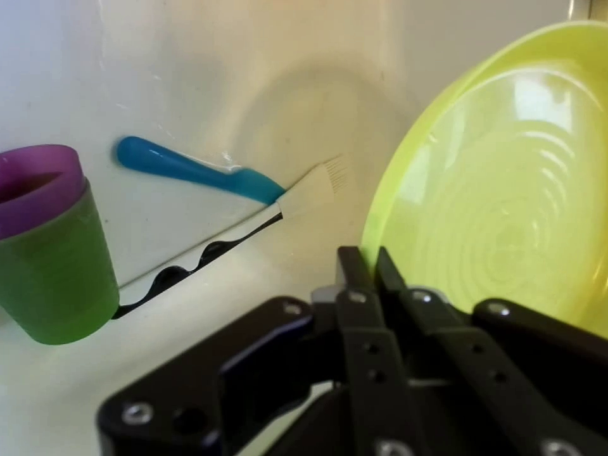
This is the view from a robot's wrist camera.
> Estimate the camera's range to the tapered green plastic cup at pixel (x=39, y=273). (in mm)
234 mm.
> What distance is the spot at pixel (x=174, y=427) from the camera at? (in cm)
8.3 cm.
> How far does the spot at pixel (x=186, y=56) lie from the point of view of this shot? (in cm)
32.7 cm.
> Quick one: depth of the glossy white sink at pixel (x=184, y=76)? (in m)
0.329 m.
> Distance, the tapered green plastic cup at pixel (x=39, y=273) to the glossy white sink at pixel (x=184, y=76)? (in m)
0.171 m.
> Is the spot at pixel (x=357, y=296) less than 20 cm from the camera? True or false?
True.
